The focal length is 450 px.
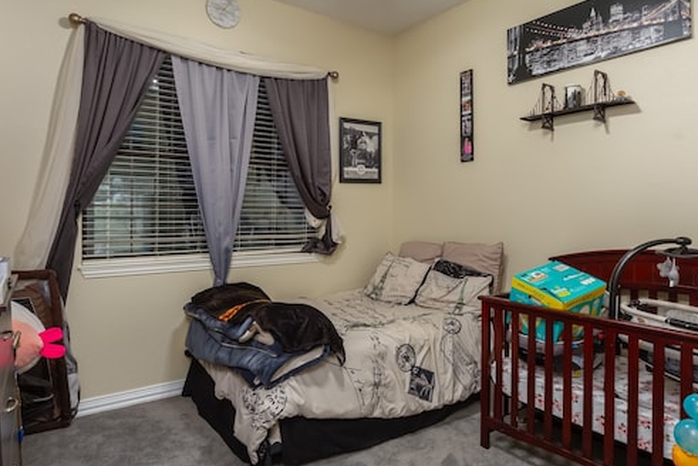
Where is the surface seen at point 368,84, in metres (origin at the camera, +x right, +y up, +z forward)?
(0.17, 1.26, 3.81)

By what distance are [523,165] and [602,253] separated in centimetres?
76

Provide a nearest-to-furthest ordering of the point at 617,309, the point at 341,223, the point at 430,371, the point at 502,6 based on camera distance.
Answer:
the point at 617,309 → the point at 430,371 → the point at 502,6 → the point at 341,223

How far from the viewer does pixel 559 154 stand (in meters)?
2.72

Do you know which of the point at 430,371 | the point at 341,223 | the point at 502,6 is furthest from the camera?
the point at 341,223

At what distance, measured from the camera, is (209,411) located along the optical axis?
2.54 meters

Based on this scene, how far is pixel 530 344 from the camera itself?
2.02m

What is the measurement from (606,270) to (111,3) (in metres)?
3.25

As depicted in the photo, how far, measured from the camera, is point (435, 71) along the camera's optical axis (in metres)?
3.53

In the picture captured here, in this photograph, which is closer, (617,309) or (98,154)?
(617,309)

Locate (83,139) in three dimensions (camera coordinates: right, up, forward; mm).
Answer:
(-1490, 527, 2587)

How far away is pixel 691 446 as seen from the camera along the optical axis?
39.9 inches

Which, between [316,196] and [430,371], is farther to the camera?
[316,196]

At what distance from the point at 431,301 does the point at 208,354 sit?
1.40 m

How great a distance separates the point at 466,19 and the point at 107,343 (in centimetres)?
323

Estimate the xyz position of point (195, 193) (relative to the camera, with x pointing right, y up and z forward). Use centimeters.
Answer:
(-102, 26, 306)

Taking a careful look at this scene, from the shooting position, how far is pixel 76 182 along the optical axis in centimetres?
259

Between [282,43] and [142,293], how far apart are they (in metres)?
2.01

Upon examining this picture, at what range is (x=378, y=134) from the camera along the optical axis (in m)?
3.86

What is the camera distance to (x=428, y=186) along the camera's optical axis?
364 cm

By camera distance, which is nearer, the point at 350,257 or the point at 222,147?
the point at 222,147

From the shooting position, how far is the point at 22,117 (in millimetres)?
2510

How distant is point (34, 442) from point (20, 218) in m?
1.16
